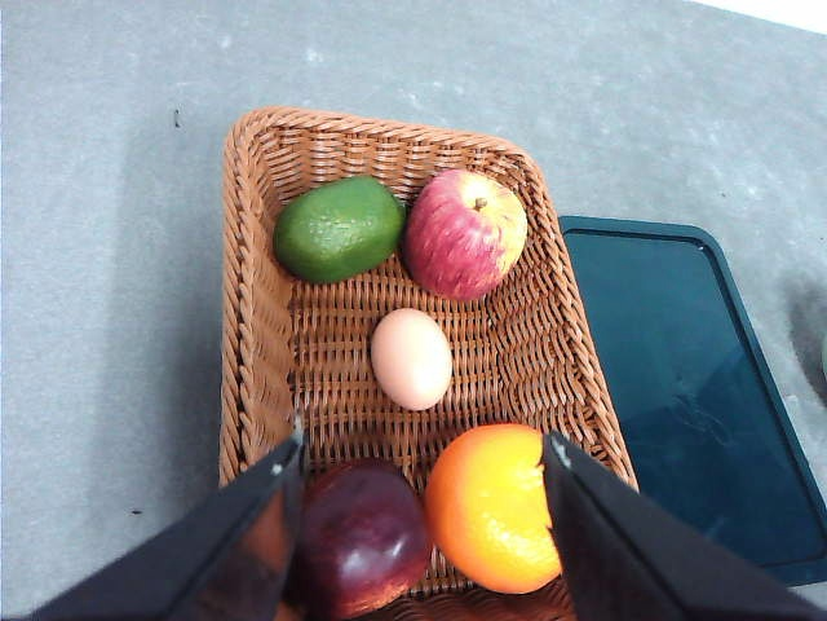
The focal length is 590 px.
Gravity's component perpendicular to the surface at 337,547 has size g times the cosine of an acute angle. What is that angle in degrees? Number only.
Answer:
19
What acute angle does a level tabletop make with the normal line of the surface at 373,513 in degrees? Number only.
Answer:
87
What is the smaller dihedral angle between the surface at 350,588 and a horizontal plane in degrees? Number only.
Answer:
36
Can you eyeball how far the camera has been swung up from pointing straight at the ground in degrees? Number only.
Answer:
33
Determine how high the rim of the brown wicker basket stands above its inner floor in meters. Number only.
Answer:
0.054
